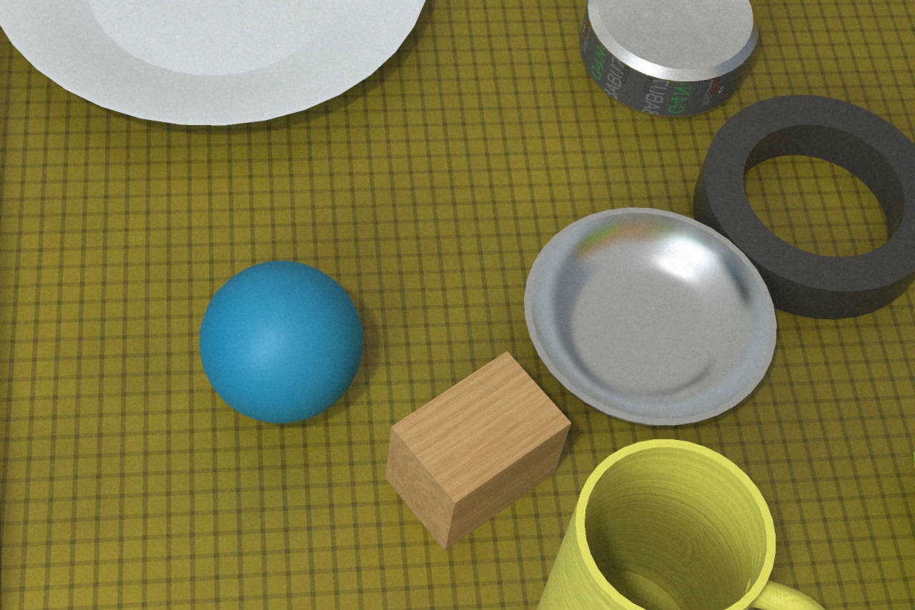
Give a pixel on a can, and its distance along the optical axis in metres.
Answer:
(668, 52), 0.718 metres

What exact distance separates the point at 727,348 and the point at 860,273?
0.229 feet

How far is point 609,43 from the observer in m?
0.721

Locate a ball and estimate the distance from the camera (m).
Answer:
(281,342), 0.584 m

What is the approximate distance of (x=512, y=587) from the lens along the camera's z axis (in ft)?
1.987

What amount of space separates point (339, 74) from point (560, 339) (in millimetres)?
169

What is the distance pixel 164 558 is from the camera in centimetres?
59.9

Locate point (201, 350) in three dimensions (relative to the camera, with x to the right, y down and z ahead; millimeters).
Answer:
(-103, 18, 605)

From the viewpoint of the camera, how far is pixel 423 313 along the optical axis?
67.0 cm

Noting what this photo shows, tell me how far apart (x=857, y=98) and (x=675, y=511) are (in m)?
0.299

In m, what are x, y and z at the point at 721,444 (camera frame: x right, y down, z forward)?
(0.114, 0.060, 0.649)

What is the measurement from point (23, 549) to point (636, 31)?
367 millimetres

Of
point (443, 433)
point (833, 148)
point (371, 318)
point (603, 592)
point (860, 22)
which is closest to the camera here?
point (603, 592)

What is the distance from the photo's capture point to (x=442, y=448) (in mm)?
584

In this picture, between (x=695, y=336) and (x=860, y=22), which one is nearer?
(x=695, y=336)

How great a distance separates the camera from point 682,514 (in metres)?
0.554

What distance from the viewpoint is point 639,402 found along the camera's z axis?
649 mm

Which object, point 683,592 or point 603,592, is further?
point 683,592

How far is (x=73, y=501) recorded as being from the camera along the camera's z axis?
23.94 inches
